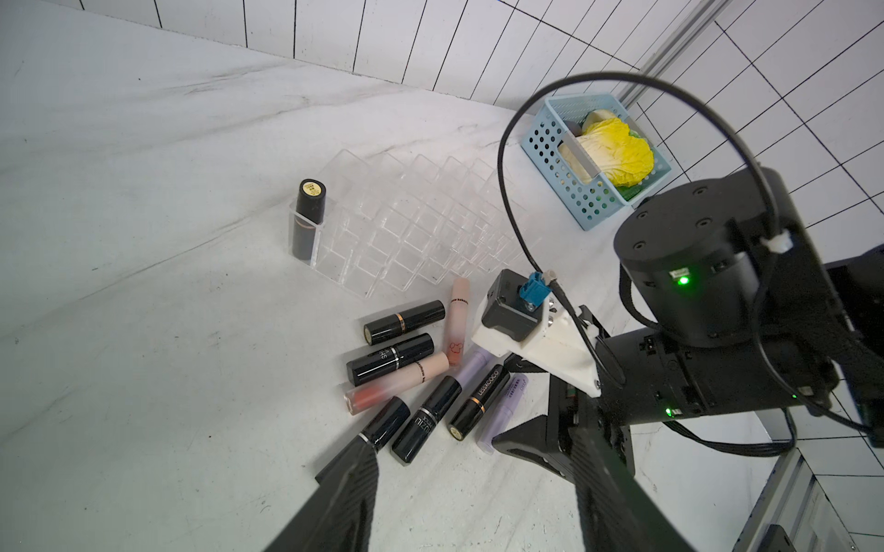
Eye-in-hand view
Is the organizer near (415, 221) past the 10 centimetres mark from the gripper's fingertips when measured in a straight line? Yes.
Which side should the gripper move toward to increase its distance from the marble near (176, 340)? Right.
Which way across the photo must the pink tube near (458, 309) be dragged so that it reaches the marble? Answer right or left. Left.
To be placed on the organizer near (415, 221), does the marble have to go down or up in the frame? Up.
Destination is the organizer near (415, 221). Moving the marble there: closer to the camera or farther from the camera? Farther.
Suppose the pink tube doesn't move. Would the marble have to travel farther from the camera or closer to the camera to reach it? Farther.
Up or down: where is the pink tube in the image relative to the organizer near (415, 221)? Down.
